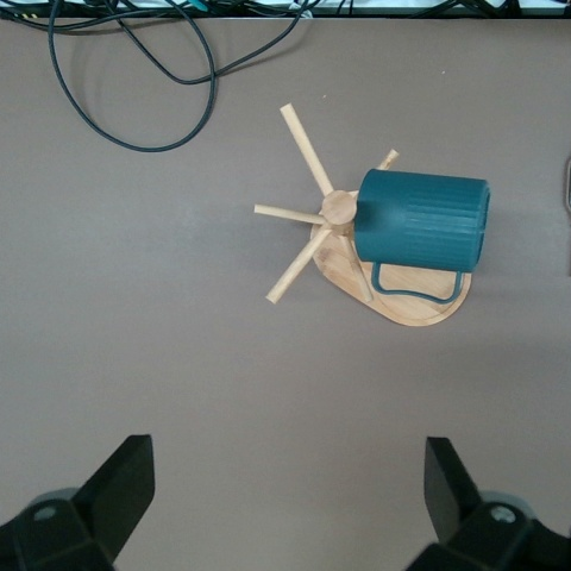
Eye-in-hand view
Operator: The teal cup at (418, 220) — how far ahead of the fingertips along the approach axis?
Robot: Something like 20.2 cm.
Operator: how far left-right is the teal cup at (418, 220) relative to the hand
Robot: About 8.7 cm to the right.
